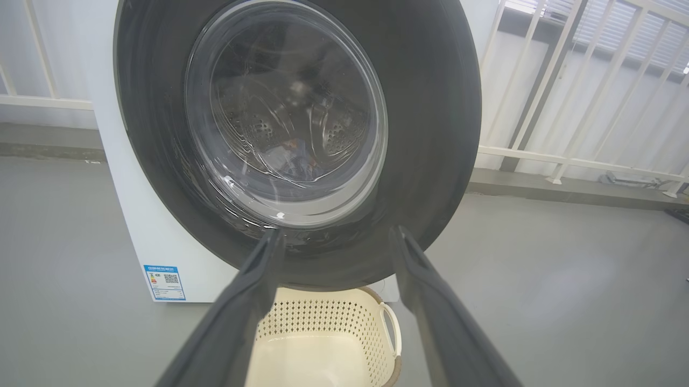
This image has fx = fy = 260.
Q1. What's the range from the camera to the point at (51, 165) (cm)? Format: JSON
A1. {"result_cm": 100.1}

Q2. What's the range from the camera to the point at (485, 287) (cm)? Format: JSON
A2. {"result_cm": 76.7}

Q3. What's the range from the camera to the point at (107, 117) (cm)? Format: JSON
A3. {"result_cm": 36.6}

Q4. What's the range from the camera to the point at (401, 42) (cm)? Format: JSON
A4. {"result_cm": 24.6}

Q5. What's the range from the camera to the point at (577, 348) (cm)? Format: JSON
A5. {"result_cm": 60.9}

